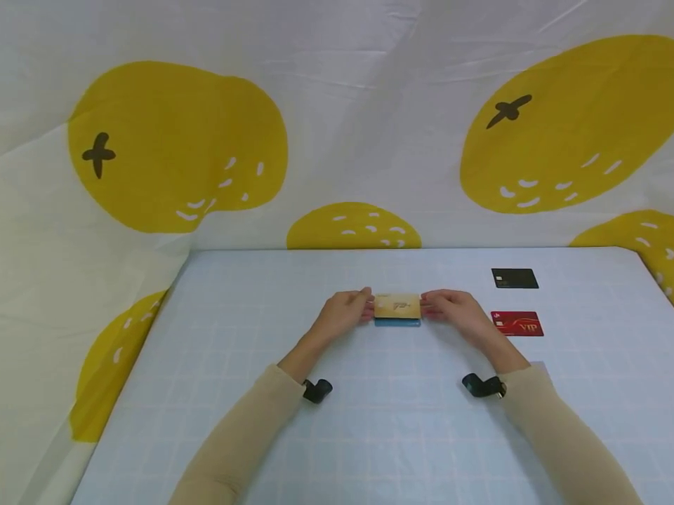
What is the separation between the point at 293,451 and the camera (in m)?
0.489

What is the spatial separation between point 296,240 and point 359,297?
26.4 centimetres

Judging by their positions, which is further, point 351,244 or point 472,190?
point 351,244

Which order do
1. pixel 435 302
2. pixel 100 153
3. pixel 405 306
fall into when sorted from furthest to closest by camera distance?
pixel 405 306, pixel 435 302, pixel 100 153

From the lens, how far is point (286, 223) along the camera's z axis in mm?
692

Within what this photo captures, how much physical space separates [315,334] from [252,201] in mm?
320

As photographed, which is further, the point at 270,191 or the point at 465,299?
the point at 270,191

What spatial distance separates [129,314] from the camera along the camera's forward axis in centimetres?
54.7

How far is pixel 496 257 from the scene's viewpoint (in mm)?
703

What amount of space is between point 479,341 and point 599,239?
0.440m

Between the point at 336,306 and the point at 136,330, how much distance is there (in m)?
0.361

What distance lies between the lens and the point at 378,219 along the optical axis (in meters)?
0.670

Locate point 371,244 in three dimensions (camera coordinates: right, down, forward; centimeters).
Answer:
(7.9, -2.0, 73.6)

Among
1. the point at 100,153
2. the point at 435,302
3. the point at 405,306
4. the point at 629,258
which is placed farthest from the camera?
the point at 629,258

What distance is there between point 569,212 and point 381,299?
42.0 centimetres

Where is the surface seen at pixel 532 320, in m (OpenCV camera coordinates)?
(0.371, 0.144, 0.598)

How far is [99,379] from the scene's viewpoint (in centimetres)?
50.7

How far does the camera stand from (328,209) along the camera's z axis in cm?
65.4

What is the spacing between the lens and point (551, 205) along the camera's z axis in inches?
23.70

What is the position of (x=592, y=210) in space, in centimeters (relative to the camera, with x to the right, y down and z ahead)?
(50.3, -9.2, 61.0)

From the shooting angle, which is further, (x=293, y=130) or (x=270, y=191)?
(x=270, y=191)

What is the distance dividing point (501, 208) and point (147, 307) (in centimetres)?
69.4

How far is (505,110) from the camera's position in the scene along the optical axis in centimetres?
45.5
